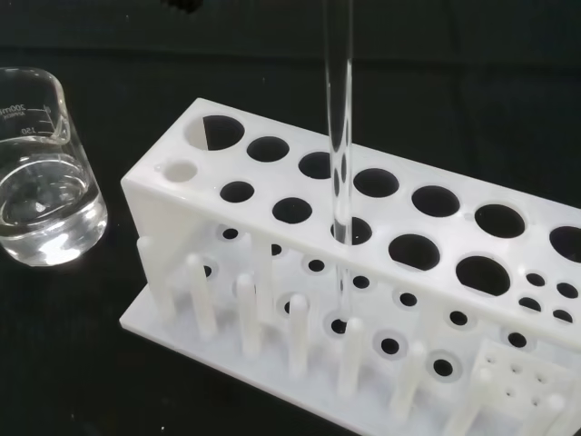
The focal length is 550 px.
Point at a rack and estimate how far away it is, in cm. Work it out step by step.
Location: (173, 218)
Edge pixels: (318, 415), (394, 156)
Size in pixels = sqrt((394 - 318)^2 + (415 - 156)^2) = 270 px
Actual size ≈ 13.2 cm
Distance from the camera = focal length * actual size / size in pixels = 550 * 13.2 / 270 = 26.9 cm
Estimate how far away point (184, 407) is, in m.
0.279
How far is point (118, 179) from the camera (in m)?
0.384
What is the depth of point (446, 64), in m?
0.473
